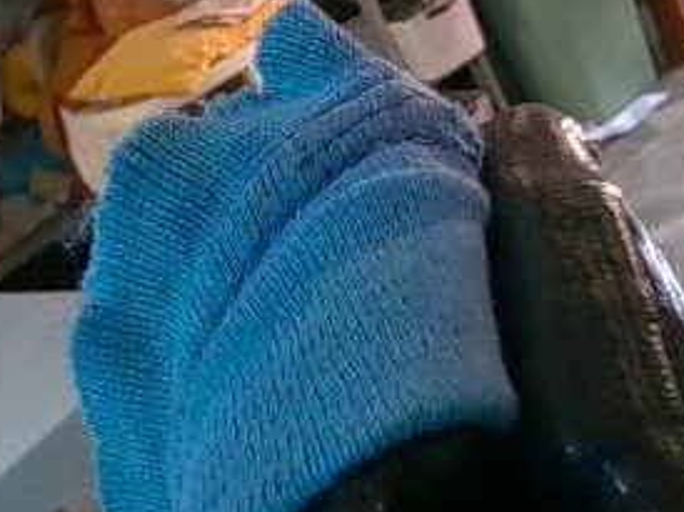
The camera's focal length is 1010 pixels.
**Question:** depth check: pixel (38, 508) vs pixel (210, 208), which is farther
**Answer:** Pixel (38, 508)

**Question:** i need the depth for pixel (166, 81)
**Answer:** ~170.9 cm

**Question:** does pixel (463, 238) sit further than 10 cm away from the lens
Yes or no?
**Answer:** No

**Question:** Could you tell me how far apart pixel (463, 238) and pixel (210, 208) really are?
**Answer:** ~1.9 cm

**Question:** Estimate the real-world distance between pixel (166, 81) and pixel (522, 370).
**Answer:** ~170.1 cm

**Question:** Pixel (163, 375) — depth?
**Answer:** ~7.9 cm

